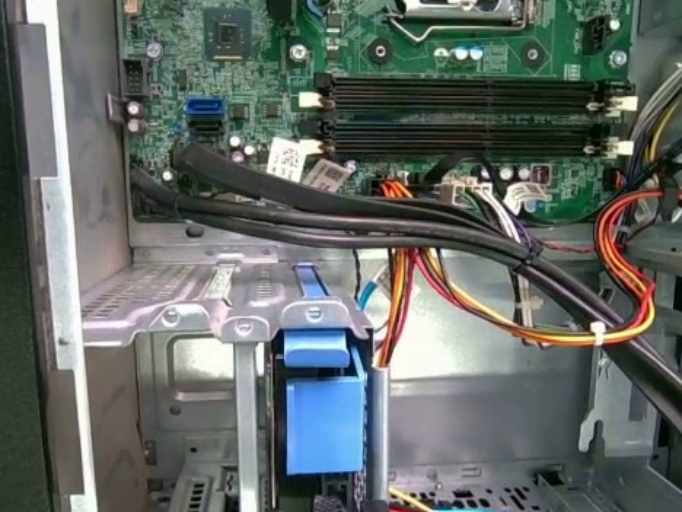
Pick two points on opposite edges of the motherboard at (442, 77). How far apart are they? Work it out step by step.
Real span ≈ 24.4 cm
Opposite edges: (121, 77), (625, 77)
Span in pixels = 625 - 121 = 504 px
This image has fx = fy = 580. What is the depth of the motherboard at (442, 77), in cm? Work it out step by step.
Depth = focal length × real span / span in pixels = 580 × 24.4 / 504 = 28.1 cm
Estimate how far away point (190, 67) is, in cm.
26.7
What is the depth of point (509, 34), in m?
0.277
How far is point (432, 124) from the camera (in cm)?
27.8
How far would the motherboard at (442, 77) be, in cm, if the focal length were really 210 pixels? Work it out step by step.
Depth = focal length × real span / span in pixels = 210 × 24.4 / 504 = 10.2 cm
